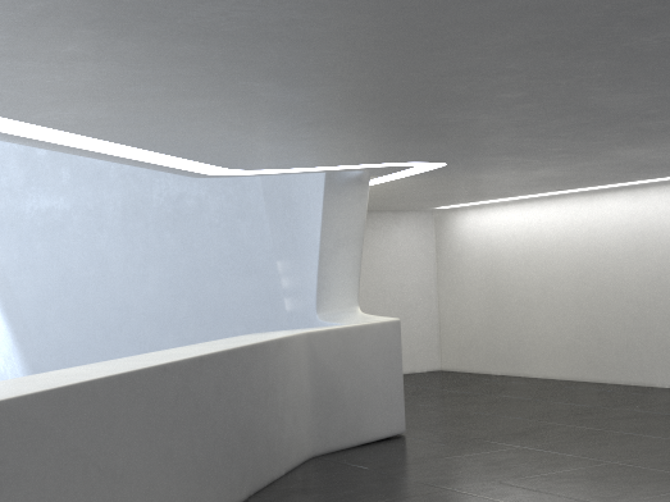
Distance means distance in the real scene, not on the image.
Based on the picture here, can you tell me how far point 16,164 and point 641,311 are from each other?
13.5 meters

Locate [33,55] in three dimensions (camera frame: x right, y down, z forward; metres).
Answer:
(-1.82, -1.18, 7.00)

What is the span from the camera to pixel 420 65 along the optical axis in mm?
8206

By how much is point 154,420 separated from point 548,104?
4685mm

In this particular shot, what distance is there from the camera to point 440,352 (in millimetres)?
27272

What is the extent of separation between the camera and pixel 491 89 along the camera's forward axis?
31.2 ft

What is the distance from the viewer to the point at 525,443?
50.0ft

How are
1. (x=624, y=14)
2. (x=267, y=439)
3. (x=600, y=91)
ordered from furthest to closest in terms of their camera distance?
(x=267, y=439) > (x=600, y=91) > (x=624, y=14)

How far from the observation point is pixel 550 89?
9783 millimetres

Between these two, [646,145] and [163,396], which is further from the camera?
[646,145]

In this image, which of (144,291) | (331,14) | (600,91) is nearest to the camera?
(331,14)

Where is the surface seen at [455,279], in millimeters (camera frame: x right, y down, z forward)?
(2839, 681, 26669)

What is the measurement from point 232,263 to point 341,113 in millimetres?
11532

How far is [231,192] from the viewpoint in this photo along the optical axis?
70.2ft

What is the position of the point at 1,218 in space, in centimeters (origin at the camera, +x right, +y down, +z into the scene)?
(-725, -70, 2510)

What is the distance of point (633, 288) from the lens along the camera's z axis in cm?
2172

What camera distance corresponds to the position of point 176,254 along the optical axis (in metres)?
22.2

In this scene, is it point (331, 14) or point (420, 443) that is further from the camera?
point (420, 443)

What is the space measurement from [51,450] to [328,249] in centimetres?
1001

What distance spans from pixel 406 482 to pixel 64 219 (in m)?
13.3

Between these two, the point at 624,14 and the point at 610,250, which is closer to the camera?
the point at 624,14

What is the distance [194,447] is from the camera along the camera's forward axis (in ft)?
36.1

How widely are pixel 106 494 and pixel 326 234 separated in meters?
9.15
